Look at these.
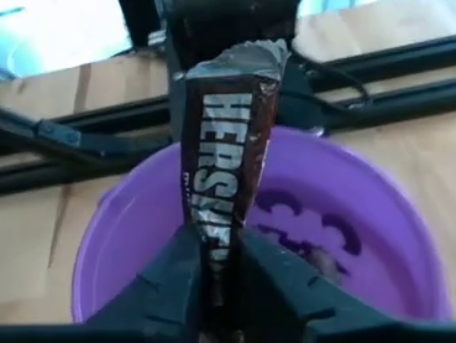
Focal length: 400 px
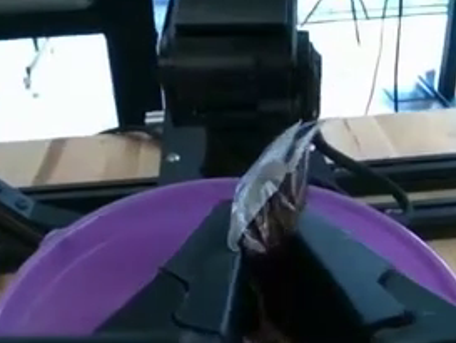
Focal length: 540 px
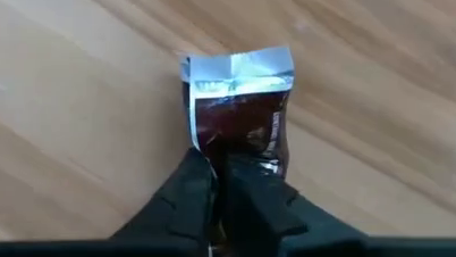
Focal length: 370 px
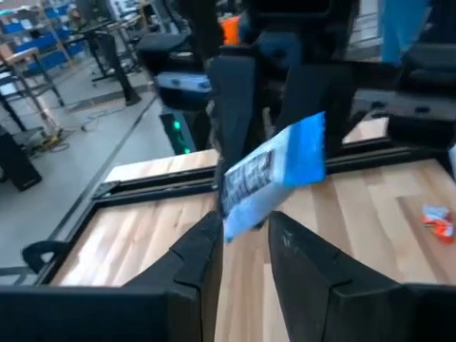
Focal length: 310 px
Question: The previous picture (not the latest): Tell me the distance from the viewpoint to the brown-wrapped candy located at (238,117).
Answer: 94 millimetres

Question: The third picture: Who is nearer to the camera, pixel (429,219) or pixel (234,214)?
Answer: Pixel (234,214)

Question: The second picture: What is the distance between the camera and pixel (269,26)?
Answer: 282 millimetres

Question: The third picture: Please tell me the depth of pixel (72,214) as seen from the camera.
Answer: 121 millimetres

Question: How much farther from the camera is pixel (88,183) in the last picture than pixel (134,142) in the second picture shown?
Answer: 2407 millimetres

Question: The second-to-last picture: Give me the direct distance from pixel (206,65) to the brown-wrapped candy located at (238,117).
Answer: 15 millimetres

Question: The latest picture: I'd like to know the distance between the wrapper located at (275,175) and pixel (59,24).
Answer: 6039 millimetres

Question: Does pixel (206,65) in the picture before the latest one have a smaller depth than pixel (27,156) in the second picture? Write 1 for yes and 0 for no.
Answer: 1

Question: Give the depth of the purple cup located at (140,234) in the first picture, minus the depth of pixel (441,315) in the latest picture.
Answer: 169 millimetres

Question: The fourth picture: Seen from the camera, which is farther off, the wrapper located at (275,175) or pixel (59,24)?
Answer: Pixel (59,24)

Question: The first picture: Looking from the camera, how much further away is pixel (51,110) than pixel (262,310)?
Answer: 342 millimetres

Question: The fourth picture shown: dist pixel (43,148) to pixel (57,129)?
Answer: 382 millimetres

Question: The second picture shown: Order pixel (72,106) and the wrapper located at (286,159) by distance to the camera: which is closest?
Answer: The wrapper located at (286,159)

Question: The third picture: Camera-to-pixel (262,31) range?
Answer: 102 millimetres

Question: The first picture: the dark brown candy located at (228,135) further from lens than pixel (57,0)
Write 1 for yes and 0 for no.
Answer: 0

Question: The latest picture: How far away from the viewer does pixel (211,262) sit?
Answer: 69 millimetres

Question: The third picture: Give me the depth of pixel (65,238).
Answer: 123 millimetres

